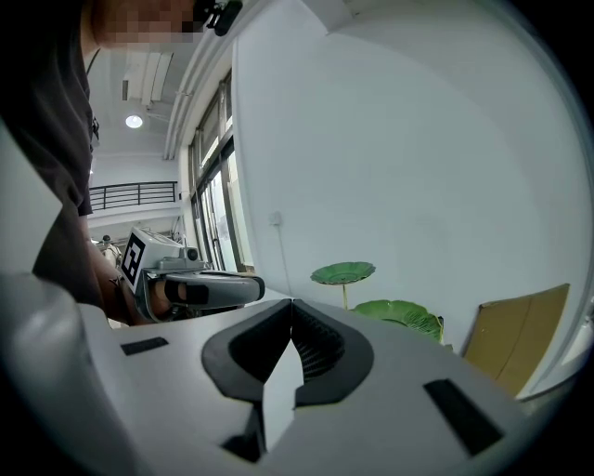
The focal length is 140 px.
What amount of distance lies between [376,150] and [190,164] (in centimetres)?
515.5

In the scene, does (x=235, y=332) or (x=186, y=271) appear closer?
(x=235, y=332)

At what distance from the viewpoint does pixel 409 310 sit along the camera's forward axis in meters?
0.23

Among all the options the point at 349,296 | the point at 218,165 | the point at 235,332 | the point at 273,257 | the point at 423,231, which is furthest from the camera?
the point at 218,165

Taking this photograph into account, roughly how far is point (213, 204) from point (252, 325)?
2.93 metres

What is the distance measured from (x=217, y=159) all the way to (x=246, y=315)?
2686 mm

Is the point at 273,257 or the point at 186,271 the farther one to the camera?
the point at 273,257

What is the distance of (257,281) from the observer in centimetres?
13.5

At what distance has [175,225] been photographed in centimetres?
419.8

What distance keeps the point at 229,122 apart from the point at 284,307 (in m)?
2.87

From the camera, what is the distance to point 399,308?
25.4 centimetres

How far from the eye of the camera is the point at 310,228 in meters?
0.78

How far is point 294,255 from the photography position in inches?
34.75

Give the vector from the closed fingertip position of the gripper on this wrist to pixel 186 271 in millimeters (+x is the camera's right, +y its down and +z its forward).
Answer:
(-132, -1, 46)

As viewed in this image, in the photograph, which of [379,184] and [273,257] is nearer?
[379,184]

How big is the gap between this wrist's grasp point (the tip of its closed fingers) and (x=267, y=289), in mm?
969

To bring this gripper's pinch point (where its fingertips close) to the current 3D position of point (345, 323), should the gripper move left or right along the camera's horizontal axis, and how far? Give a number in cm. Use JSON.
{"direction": "right", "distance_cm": 3.6}

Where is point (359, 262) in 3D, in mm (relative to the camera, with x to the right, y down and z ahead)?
(204, 93, 399)

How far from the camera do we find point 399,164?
446 millimetres

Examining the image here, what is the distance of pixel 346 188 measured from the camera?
610 millimetres

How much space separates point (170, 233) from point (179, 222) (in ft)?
1.81

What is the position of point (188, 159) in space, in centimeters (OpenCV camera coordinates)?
(-340.3, -238.3, 365.6)

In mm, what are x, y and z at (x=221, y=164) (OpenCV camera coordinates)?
(-1143, -1090, 1971)

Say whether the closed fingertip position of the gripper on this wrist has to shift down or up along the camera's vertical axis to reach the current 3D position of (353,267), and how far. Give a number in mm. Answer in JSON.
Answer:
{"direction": "down", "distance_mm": 54}

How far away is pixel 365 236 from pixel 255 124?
1.16 metres

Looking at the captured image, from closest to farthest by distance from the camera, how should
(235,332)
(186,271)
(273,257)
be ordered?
(235,332) → (186,271) → (273,257)

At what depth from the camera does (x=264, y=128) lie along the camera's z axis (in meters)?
0.90
